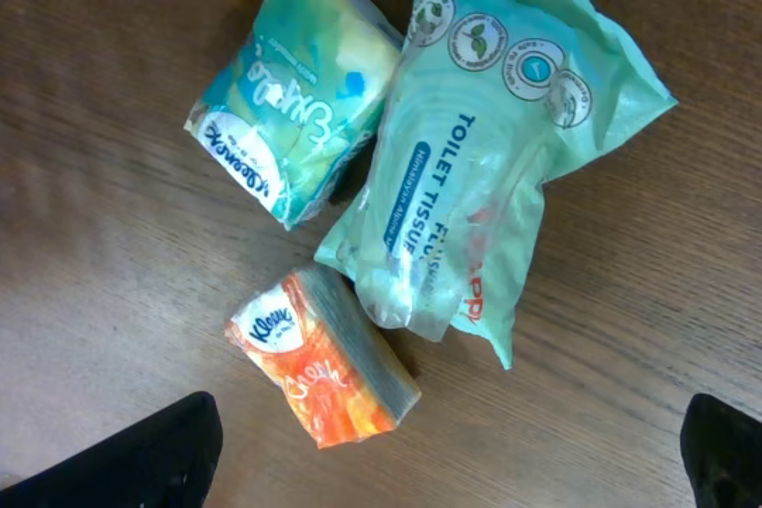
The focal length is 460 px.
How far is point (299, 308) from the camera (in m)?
0.17
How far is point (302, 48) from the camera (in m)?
0.13
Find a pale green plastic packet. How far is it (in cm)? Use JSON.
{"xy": [528, 89], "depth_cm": 10.7}
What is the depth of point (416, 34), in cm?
11.5
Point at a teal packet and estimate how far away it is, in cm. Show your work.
Position in the image: (284, 117)
Edge pixels: (237, 54), (366, 141)
Size in pixels = √((366 − 237)² + (141 − 54)²) = 156 px
Physical size ≈ 4.8 cm
Depth = focal length × physical size ÷ size in pixels = 460 × 4.8 ÷ 156 = 14.2 cm
